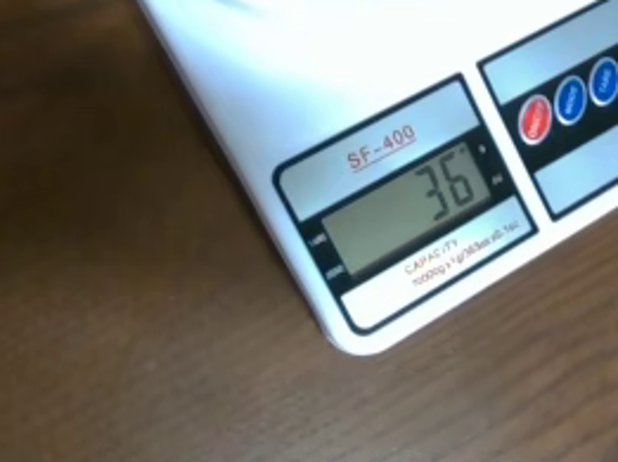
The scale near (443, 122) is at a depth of 23cm.
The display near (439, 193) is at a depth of 23cm.
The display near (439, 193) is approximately 2cm in width.
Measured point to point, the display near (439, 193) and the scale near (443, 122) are 2cm apart.
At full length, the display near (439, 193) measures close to 5cm.
